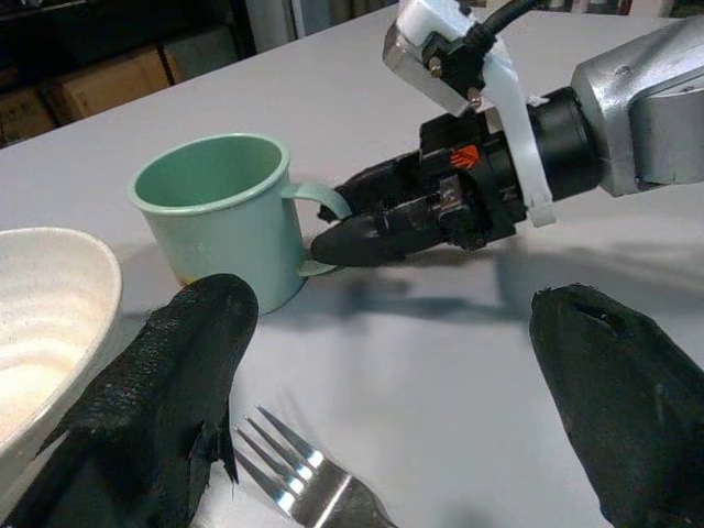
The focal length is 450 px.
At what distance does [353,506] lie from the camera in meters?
0.17

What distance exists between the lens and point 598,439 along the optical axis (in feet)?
0.25

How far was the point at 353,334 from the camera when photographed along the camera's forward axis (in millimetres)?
237

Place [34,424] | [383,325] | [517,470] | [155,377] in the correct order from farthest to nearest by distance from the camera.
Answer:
[383,325]
[517,470]
[34,424]
[155,377]

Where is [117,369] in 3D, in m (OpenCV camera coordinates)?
(-0.034, 0.015, 0.065)

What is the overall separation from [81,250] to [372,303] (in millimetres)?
148

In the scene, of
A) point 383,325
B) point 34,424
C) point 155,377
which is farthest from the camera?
point 383,325

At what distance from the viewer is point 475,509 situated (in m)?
0.17

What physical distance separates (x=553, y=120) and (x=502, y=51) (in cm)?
3.7

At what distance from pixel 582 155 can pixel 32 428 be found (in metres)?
0.22

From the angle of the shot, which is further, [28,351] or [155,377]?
[28,351]

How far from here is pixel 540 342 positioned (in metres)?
0.10

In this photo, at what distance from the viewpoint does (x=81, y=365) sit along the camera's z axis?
14.7 cm

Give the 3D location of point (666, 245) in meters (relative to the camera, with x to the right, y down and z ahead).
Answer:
(0.183, -0.011, 0.264)

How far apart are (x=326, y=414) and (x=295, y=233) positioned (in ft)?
0.33

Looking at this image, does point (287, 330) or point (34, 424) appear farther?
point (287, 330)

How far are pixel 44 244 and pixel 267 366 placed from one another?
0.408ft

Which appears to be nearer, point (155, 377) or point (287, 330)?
point (155, 377)

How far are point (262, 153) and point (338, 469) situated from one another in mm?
173

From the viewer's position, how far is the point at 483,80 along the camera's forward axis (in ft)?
0.59

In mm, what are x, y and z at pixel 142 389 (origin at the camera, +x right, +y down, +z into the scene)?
(-29, 17, 62)

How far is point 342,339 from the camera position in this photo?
0.24 m

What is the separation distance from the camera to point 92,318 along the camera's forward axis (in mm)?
218
